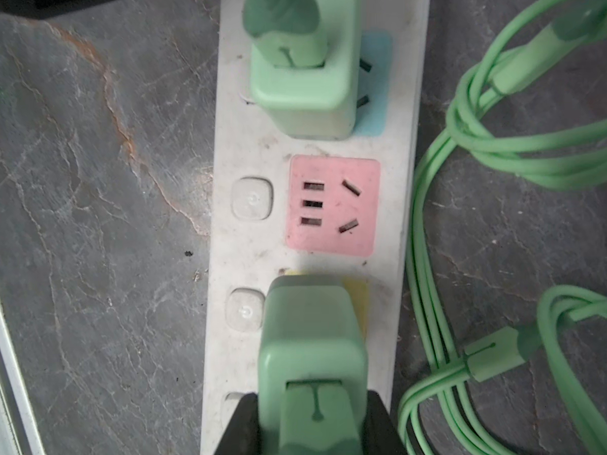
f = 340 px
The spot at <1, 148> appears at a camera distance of 7.6 inches.
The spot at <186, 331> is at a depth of 7.1 inches.
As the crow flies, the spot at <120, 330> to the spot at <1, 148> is 4.6 inches.
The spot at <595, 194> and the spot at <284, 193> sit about 5.0 inches from each other.
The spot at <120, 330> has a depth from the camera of 7.4 inches.
